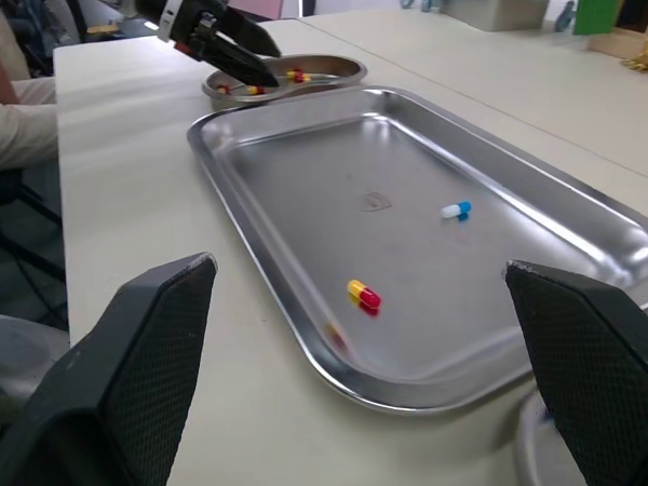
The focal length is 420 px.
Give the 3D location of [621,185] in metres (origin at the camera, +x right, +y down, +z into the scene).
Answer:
(0.221, -0.043, 0.305)

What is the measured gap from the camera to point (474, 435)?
6.38 inches

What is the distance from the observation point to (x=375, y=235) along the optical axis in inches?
10.45

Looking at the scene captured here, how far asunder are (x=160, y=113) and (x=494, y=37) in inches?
20.34

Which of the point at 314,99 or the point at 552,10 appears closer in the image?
the point at 314,99

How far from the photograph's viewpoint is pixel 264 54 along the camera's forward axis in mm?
463

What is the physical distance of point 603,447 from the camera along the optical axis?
67 millimetres

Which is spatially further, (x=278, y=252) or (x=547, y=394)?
(x=278, y=252)

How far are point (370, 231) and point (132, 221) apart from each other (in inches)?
6.41

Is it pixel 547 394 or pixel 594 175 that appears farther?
pixel 594 175

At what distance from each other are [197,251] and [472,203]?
0.186m

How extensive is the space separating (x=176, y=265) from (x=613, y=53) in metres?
0.674

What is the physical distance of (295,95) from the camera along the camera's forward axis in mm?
395

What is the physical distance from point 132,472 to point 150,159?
1.110 feet

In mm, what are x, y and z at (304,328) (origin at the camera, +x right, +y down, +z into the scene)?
(-9, 37, 181)

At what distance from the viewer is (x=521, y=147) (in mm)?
359

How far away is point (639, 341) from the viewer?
0.063m

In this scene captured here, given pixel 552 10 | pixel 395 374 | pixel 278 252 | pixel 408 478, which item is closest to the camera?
pixel 408 478

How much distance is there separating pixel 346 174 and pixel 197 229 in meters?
0.120

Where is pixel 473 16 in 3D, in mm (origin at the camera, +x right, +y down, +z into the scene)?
(249, -376, 689)

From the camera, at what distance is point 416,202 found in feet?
0.963

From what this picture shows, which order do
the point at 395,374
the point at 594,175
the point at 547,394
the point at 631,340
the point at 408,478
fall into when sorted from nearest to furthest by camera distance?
the point at 631,340 → the point at 547,394 → the point at 408,478 → the point at 395,374 → the point at 594,175

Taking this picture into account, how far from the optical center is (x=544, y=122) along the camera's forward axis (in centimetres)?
39.8
